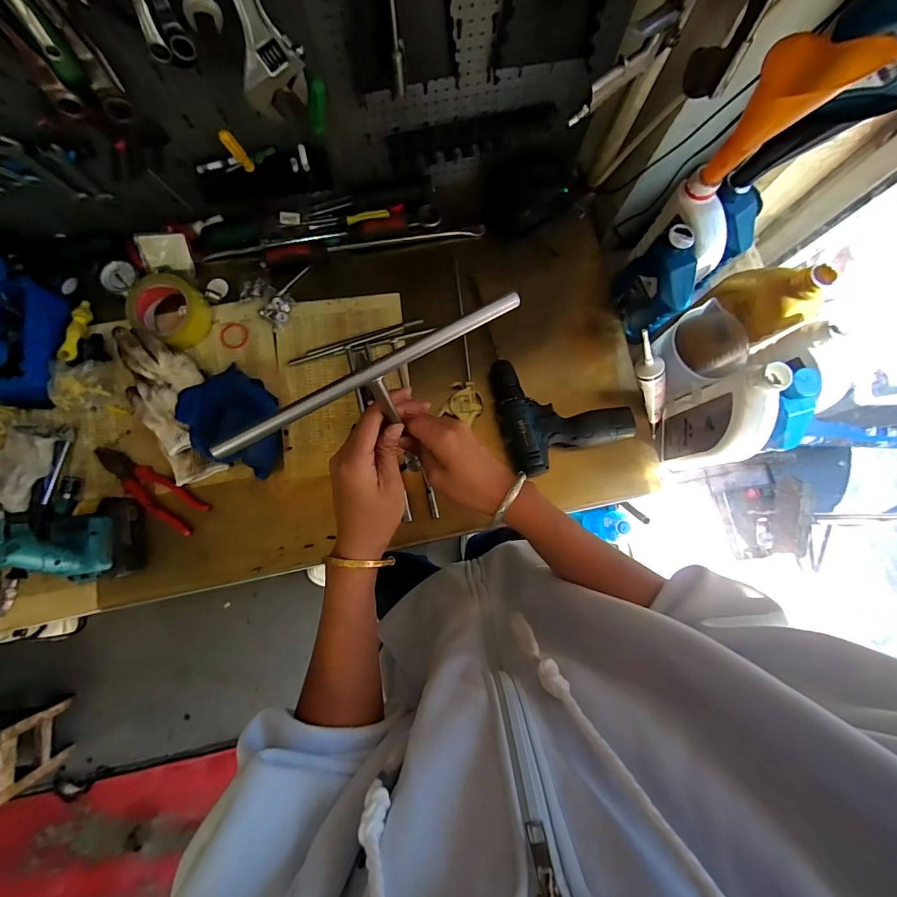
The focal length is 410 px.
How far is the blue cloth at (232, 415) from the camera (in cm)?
61.1
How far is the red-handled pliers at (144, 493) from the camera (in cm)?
62.7
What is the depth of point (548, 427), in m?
0.61
